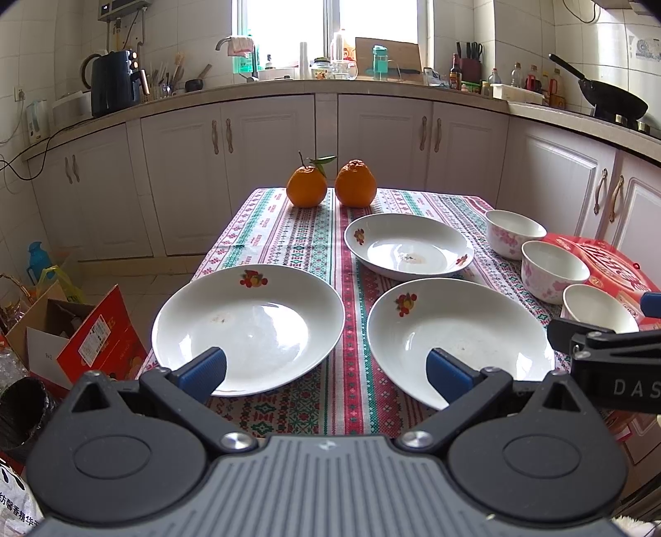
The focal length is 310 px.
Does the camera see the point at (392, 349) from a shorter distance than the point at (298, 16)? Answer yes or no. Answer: Yes
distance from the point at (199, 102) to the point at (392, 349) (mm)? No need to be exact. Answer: ~1170 mm
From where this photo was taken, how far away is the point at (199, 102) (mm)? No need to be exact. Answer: ~980 mm
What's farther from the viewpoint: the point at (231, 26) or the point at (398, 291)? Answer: The point at (231, 26)
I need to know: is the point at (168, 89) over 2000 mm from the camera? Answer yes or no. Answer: No
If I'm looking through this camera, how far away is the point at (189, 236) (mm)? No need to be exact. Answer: ~1317 mm
